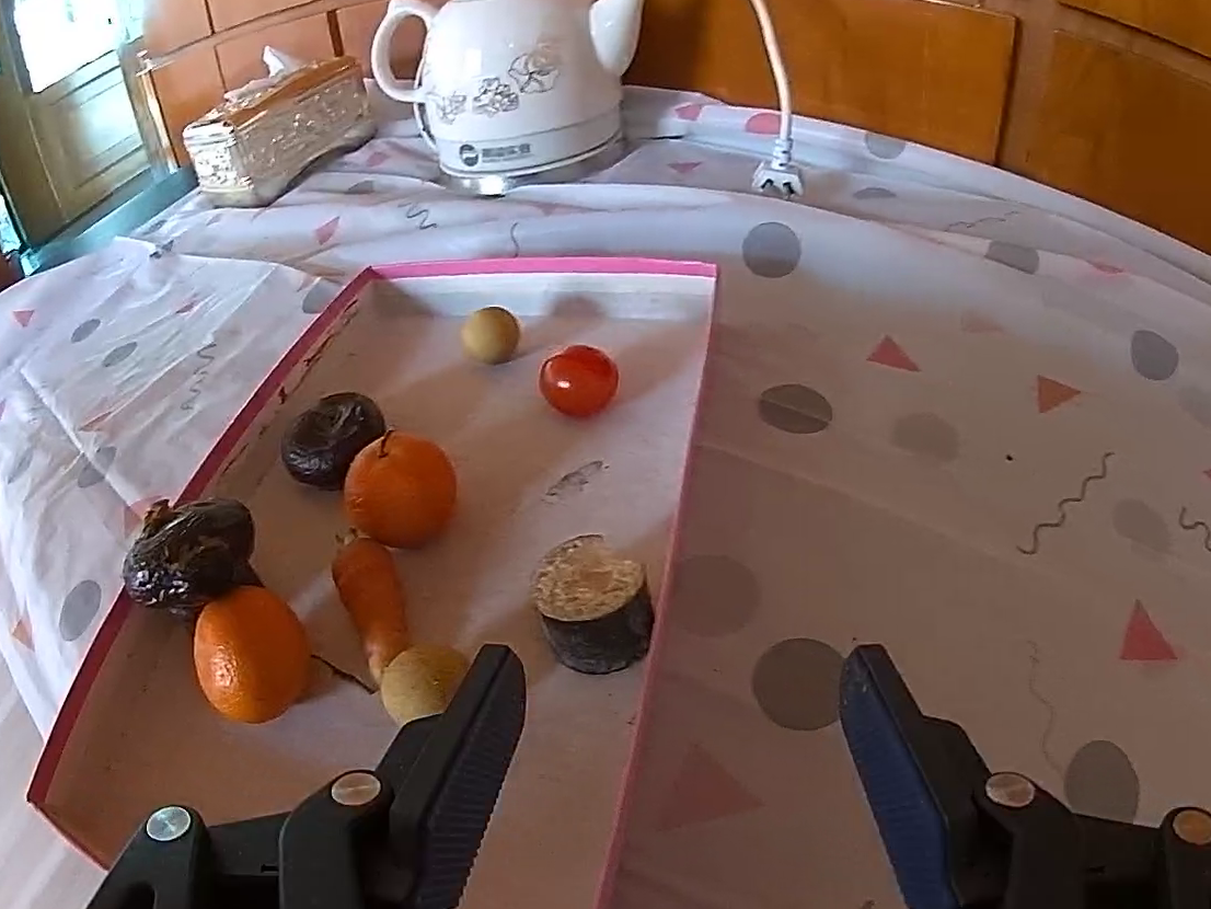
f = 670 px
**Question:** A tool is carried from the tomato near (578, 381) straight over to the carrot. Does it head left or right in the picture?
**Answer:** left

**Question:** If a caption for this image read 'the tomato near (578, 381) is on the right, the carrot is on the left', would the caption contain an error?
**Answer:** no

